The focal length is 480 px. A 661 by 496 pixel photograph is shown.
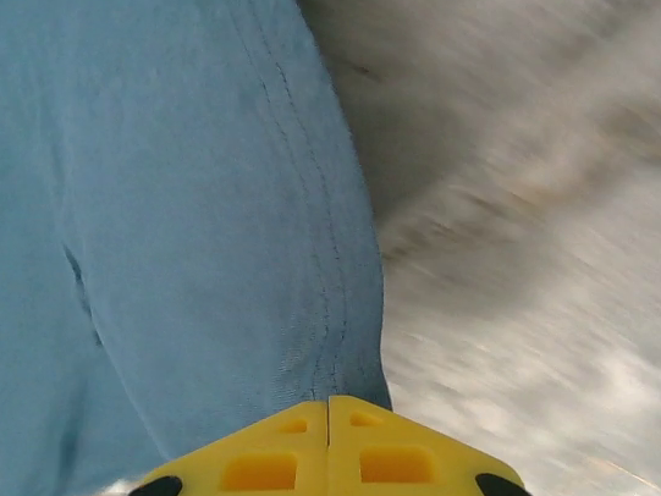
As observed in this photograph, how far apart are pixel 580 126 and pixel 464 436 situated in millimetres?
116

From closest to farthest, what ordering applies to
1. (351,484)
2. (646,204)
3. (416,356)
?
(351,484) < (646,204) < (416,356)

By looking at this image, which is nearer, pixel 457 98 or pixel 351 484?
pixel 351 484

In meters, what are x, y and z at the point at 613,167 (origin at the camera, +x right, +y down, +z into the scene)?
(0.087, -0.025, 0.147)

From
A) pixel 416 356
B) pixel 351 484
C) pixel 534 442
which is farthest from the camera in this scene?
pixel 416 356

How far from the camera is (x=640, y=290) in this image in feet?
0.48

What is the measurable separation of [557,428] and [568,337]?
0.104 feet

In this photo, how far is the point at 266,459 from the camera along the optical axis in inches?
2.83

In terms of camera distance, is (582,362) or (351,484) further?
(582,362)

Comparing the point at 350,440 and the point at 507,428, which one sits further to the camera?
the point at 507,428

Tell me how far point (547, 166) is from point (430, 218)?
0.04 meters

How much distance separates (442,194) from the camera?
0.576 ft

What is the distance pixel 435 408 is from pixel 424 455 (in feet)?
0.40

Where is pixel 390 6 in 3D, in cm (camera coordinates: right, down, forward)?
(2.3, -9.2, 18.0)

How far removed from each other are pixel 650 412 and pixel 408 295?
8.5 centimetres

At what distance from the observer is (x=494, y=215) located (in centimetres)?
16.7

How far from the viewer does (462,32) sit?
16.6cm

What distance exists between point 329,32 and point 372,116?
4.1 cm

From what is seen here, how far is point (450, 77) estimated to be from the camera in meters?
0.17

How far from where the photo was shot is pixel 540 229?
0.522ft

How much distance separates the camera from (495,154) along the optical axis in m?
0.17

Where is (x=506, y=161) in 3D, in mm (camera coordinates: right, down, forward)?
(60, -29, 163)

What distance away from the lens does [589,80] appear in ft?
0.49
